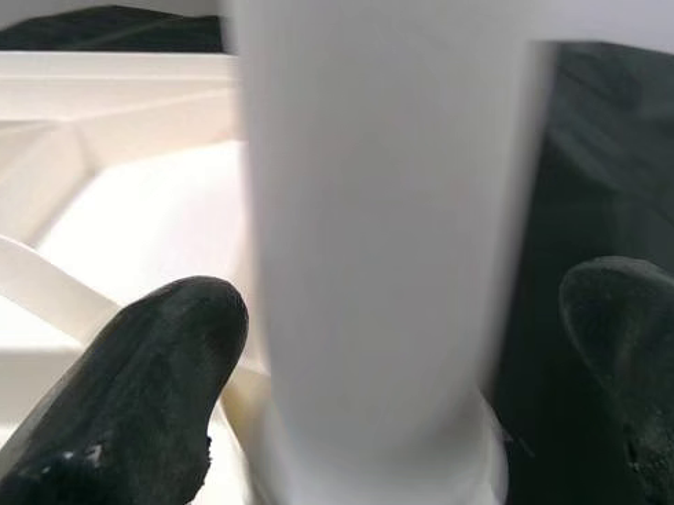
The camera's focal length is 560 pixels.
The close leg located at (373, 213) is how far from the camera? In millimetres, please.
77 millimetres.
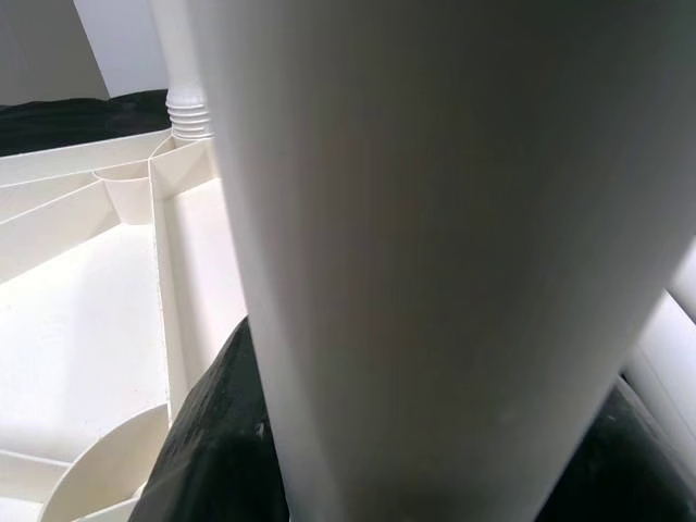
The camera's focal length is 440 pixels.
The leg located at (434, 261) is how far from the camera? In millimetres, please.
51 millimetres.
